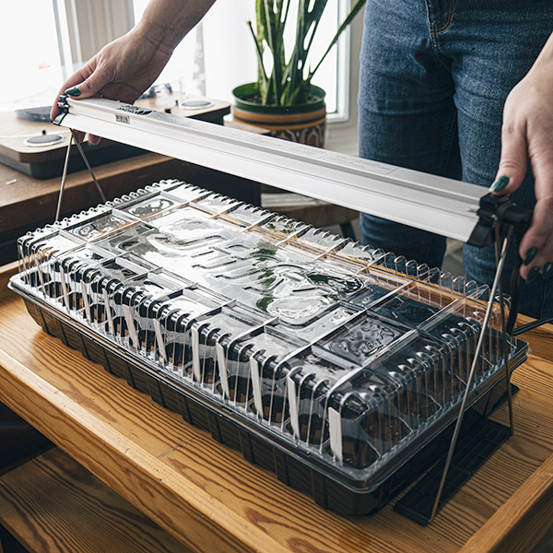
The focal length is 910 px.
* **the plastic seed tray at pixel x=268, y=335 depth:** 0.86 metres
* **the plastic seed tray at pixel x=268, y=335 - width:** 0.23 metres
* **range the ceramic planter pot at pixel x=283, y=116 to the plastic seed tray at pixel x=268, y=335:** 1.03 metres
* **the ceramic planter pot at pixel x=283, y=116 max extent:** 0.19 metres
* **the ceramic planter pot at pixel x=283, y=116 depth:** 1.82 metres
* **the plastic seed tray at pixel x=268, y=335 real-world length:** 0.49 metres
